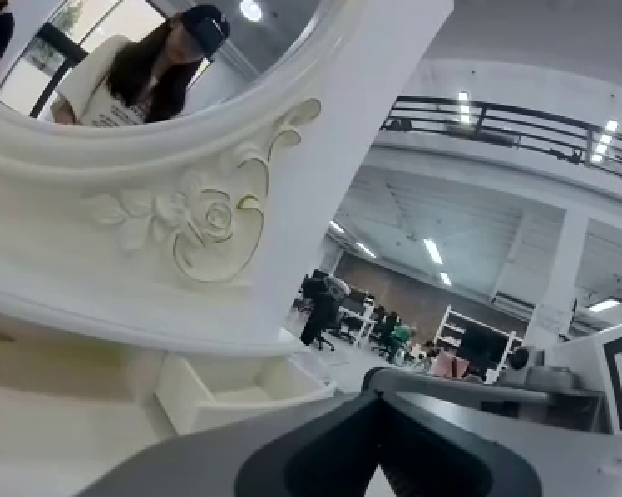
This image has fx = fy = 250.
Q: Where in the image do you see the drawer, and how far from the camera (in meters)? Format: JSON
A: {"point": [220, 391], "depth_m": 0.24}
